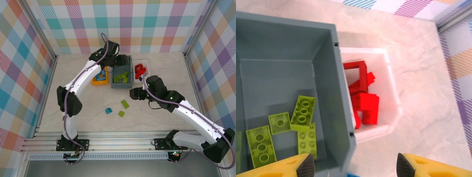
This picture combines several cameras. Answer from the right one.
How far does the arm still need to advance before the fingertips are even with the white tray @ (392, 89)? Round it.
24 centimetres
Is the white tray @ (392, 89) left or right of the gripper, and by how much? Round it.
8 centimetres to the right
